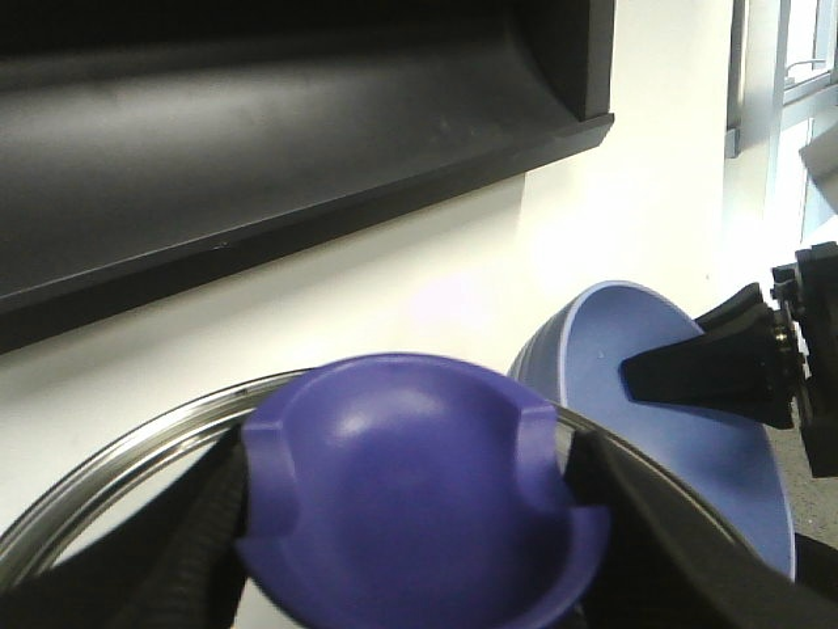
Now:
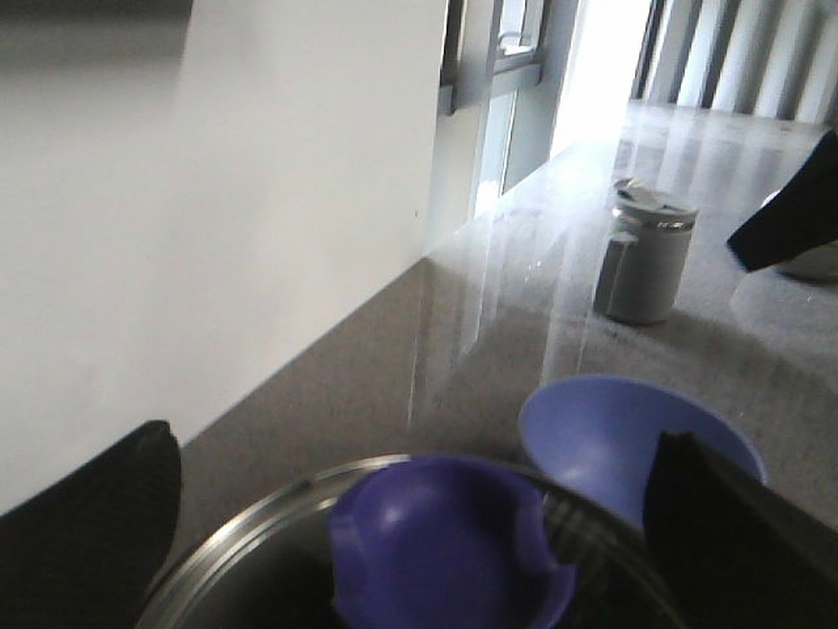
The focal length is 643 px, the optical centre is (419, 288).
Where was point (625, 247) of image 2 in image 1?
out of view
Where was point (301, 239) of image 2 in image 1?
hidden
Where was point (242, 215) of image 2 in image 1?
[560, 306]
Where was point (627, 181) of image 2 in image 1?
out of view
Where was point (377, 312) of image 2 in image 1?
hidden
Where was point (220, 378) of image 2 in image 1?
hidden
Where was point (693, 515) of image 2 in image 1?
on the gripper
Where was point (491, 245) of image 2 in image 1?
hidden
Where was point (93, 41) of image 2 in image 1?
[471, 208]
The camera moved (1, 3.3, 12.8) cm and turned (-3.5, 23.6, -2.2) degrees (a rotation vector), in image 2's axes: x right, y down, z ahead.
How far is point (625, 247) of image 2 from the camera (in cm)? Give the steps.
In image 1: out of view, so can't triangulate
Depth ≈ 66.4 cm
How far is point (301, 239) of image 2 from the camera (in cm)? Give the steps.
In image 1: hidden, so can't triangulate
Depth ≈ 55.0 cm
